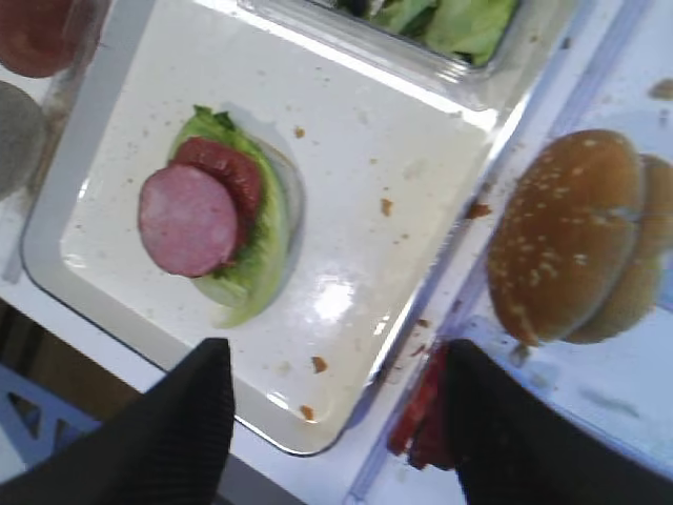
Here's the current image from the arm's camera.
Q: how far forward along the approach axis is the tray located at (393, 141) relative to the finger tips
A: Around 19.9cm forward.
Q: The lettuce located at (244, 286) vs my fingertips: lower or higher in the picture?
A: The lettuce located at (244, 286) is higher in the picture.
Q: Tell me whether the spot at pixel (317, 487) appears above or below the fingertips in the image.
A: In the image, the spot at pixel (317, 487) is below the fingertips.
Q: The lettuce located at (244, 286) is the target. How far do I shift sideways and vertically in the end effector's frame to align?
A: Shift 5.6cm left and 6.7cm down.
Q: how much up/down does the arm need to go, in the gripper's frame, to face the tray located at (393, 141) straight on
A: Looks like 1.6cm up.
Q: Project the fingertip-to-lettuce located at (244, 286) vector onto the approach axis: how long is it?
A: I'd say 17.6cm.
